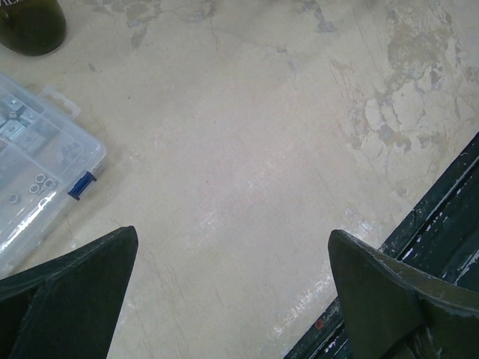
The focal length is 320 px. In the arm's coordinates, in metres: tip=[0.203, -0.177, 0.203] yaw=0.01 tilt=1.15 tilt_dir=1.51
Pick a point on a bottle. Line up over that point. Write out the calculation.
Bottle: pixel (25, 22)
Spot straight below the gripper: (210, 261)
Offset right in the image ≈ -0.190 m
Offset up in the image ≈ 0.216 m
Image right, in the arm's axes = (cos(yaw), sin(yaw)) = (cos(0.01), sin(0.01)) = (1.000, 0.010)
Image up, in the arm's axes = (-sin(yaw), cos(yaw)) = (-0.010, 1.000)
Move = offset right · image right + offset up · image up = -0.190 · (1.000, 0.010) + 0.216 · (-0.010, 1.000) = (-0.192, 0.214) m
New position = tip + move = (0.203, -0.177) + (-0.192, 0.214) = (0.011, 0.037) m
Length of the move = √((-0.192)² + 0.214²) = 0.288 m
Lined up already (within 0.02 m)? 0.288 ≥ 0.02, so no
